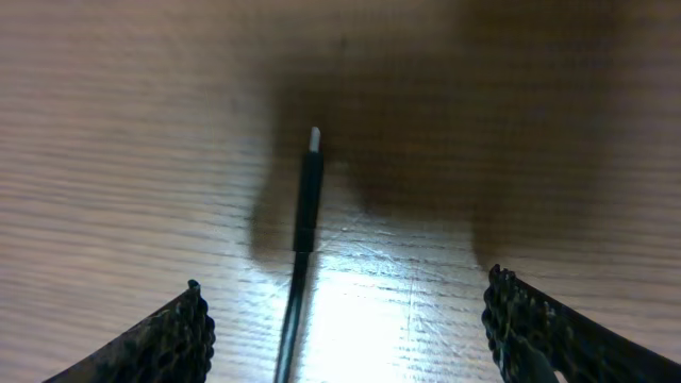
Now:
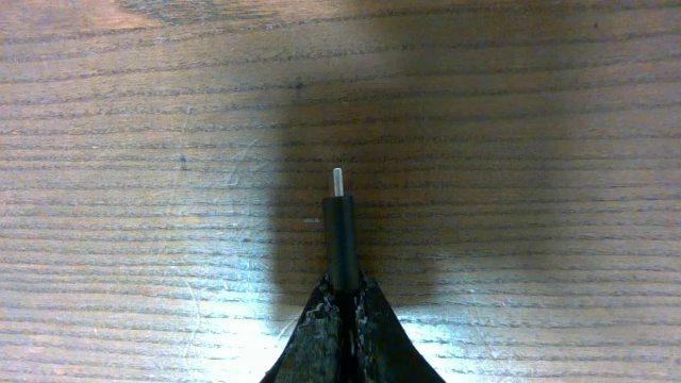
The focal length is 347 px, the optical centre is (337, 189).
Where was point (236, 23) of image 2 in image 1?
out of view
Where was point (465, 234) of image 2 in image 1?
[474, 188]
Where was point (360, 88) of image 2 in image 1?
[395, 51]
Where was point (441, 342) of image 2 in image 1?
[442, 282]
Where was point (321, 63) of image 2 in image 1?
[364, 25]
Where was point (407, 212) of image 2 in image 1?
[425, 164]
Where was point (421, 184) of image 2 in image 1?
[440, 140]
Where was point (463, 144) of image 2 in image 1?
[480, 107]
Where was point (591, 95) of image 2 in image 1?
[598, 72]
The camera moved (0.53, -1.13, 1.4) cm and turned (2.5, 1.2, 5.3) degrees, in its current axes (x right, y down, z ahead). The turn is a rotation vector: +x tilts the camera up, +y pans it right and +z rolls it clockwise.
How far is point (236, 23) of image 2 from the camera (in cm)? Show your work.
In image 1: out of view, so can't triangulate
Depth: about 8.6 cm
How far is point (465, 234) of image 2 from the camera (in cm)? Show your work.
In image 1: (474, 188)
Lens distortion: small
With the camera's turn undone = (474, 188) rotated by (-2.5, -1.2, -5.3) degrees = (466, 191)
Parallax in y = 191 - 234 = -43 px
Pixels from centre = 191 - 189 = 2 px
Depth = (focal length * move down - pixels from centre * move ahead) / parallax = (347 * (-1.13) - 2 * 1.4) / (-43) = (-392.11 - 2.8) / (-43) = -394.91 / (-43) = 9.2 cm
